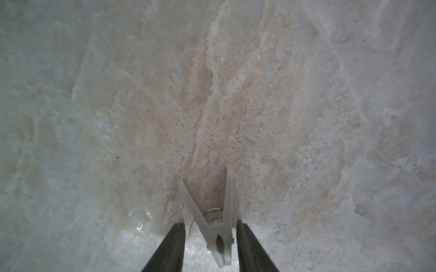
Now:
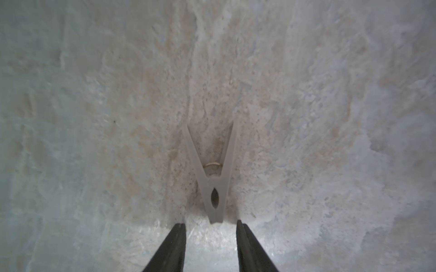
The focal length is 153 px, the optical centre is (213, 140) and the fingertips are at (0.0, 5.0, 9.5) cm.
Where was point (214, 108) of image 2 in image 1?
[218, 157]
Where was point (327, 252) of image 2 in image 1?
out of view
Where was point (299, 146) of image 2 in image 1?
[291, 202]
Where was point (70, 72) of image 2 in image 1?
[80, 105]
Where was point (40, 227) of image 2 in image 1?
[20, 253]
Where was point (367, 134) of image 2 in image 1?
[353, 198]
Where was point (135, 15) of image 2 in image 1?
[155, 63]
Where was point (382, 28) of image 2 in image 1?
[375, 110]
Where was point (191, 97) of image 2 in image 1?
[197, 144]
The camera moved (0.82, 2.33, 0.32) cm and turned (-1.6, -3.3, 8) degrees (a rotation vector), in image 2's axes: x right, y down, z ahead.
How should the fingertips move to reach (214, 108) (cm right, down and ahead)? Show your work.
Same point in image 1: (218, 157)
Lens distortion: small
Without the rotation = (218, 157) rotated by (1.6, 3.3, -8) degrees = (229, 151)
Disparity in y = 151 - 108 = 43 px
Pixels from centre = 151 - 140 = 11 px
Depth = (focal length * move down - pixels from centre * move ahead) / disparity = (153 * 2.33 - 11 * 0.32) / 43 = (356.49 - 3.52) / 43 = 352.97 / 43 = 8.2 cm
Right of the camera = (x - centre x) * depth / focal length = (214 - 213) * 8.2 / 153 = 0.1 cm
Down from the camera = (y - centre y) * depth / focal length = (108 - 140) * 8.2 / 153 = -1.7 cm
Offset = (right, down, depth) - fingertips = (0.1, -1.7, 8.2) - (0.0, 5.0, 9.5) = (0.1, -6.7, -1.3) cm
If I closed now, would that point be between the fingertips? no
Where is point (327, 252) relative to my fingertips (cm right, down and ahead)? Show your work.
Same point in image 1: out of view, so can't triangulate
Depth by eye ≈ 10.5 cm
Right of the camera ≈ 7.9 cm
Down from the camera ≈ 7.2 cm
Offset = (right, down, depth) - fingertips = (7.9, 7.2, 10.5) - (0.0, 5.0, 9.5) = (7.9, 2.2, 1.0) cm
If I closed now, would that point be between the fingertips? no
